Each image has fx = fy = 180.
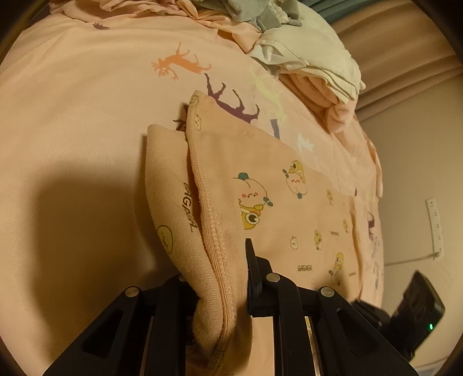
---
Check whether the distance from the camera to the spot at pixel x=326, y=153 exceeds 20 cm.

Yes.

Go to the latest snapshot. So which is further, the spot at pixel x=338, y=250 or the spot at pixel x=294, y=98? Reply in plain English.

The spot at pixel x=294, y=98 is the farther one.

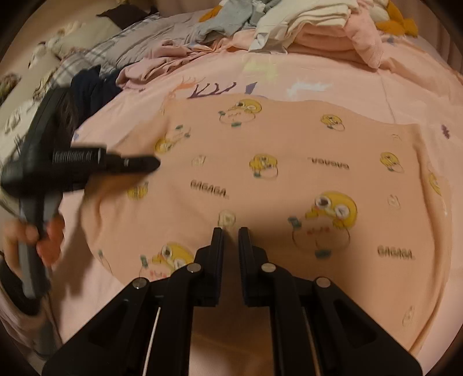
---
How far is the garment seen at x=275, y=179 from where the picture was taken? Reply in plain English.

Estimated at 13.2 cm.

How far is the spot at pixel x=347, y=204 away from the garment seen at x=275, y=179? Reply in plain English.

Somewhere around 5.9 cm.

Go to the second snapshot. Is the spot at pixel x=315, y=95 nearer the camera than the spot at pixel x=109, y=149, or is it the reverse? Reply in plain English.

That would be the spot at pixel x=315, y=95.

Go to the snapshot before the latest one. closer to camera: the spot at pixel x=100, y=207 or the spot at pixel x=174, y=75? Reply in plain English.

the spot at pixel x=100, y=207

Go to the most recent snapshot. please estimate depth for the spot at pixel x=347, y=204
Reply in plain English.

It's roughly 10.8 cm from the lens.

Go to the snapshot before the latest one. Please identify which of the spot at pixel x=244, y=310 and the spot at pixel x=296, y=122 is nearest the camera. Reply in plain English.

The spot at pixel x=244, y=310 is closer to the camera.

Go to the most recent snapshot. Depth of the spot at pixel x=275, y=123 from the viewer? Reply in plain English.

About 16.5 cm.

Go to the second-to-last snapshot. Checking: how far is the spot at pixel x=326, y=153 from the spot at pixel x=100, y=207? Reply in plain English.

roughly 37.9 cm

